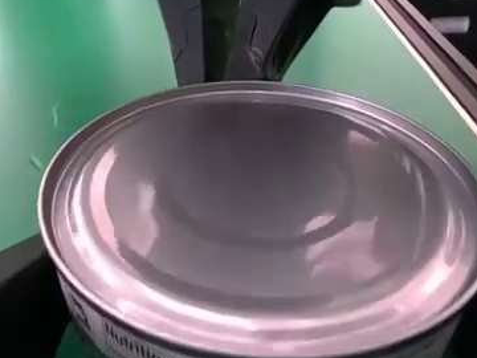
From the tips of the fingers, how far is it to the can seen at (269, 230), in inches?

The Euclidean distance from the gripper fingertips to the can seen at (269, 230) is 1.5 inches.

